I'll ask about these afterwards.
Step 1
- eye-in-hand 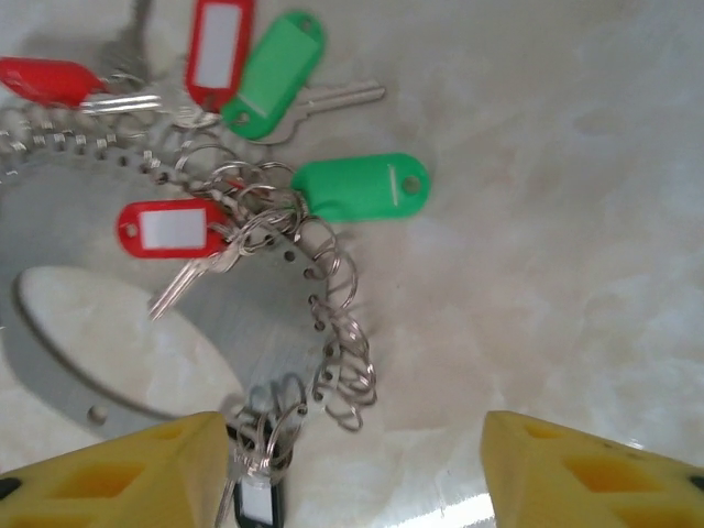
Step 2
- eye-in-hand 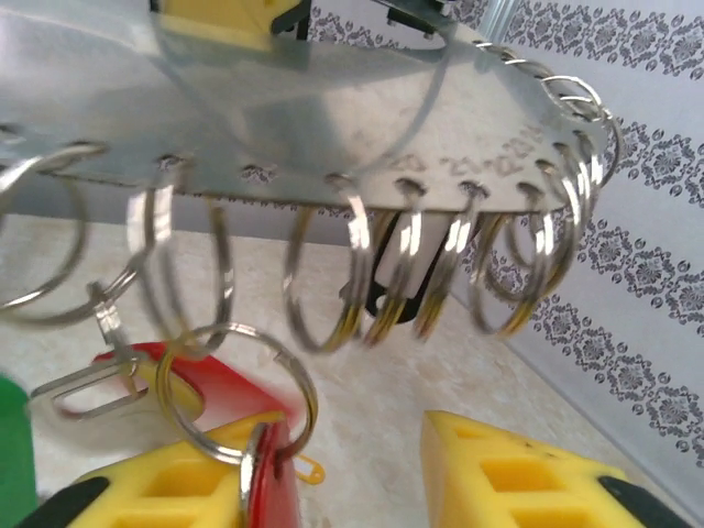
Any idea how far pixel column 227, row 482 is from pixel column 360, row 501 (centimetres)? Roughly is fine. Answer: 34 centimetres
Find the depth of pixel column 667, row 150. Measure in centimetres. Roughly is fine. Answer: 57 centimetres
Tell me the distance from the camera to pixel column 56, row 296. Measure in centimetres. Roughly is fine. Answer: 46 centimetres
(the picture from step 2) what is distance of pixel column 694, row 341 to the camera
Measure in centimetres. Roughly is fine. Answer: 53 centimetres
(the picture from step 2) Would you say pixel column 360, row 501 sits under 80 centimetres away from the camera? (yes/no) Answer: yes
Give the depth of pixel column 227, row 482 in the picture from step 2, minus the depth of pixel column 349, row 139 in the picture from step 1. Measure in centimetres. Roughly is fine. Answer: -9 centimetres
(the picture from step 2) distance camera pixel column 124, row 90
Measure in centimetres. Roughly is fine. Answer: 6 centimetres
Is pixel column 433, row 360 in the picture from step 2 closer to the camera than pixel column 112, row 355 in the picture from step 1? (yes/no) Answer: no
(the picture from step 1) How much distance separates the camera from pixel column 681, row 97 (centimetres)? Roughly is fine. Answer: 13 centimetres
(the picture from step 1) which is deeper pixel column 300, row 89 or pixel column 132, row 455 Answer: pixel column 300, row 89
